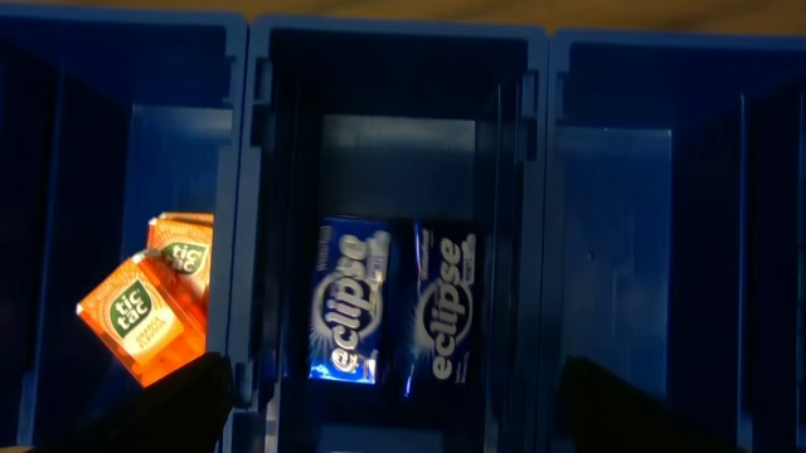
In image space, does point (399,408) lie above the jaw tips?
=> No.
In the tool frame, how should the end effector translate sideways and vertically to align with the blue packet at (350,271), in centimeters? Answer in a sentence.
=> Move the gripper 2.5 cm to the left and 3.1 cm down.
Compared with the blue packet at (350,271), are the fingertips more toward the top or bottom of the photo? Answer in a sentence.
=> The fingertips are closer to the bottom edge than the blue packet at (350,271).
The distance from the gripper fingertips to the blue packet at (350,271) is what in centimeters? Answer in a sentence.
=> The distance from the fingertips to the blue packet at (350,271) is 9.2 cm.
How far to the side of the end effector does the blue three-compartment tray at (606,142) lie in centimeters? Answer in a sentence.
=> For the fingers to line up with the blue three-compartment tray at (606,142), the hand should shift 10.5 cm to the right.
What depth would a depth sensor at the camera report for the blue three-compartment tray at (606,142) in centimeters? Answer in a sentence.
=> From the lens, the blue three-compartment tray at (606,142) is about 21.5 cm away.
